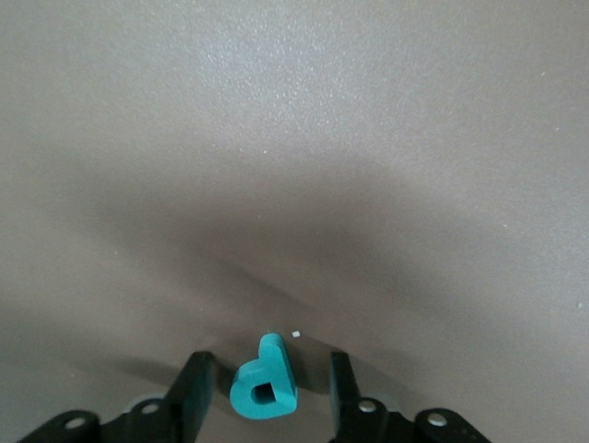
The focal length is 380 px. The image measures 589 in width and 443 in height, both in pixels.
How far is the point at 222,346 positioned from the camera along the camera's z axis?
15.2 centimetres

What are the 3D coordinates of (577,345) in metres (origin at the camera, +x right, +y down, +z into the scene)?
(0.115, 0.050, 0.153)

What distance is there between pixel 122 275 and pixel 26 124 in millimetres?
64

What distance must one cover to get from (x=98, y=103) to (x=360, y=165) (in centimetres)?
9.6

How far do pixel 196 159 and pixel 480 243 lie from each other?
0.361ft

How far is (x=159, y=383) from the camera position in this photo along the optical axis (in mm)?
156

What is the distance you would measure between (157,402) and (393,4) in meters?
0.149

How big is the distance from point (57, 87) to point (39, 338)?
0.321 ft

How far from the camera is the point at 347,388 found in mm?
127

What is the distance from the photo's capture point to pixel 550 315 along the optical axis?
5.91 inches

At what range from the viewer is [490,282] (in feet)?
0.482

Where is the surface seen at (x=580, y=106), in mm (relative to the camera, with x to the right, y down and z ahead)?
(101, -41, 134)

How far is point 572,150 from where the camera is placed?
0.450ft

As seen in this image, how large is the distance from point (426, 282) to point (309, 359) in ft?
0.183

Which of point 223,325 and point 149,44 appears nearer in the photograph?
point 149,44

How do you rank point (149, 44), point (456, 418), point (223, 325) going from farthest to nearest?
point (223, 325) → point (149, 44) → point (456, 418)

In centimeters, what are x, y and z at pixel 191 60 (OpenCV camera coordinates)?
(-3.5, -5.5, 13.1)

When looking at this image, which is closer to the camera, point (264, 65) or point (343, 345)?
point (264, 65)

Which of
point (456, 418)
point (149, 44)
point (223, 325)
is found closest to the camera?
point (456, 418)

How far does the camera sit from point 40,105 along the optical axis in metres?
0.134

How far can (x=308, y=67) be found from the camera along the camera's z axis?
0.132 meters

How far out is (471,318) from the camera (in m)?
0.150

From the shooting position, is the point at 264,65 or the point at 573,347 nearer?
the point at 264,65
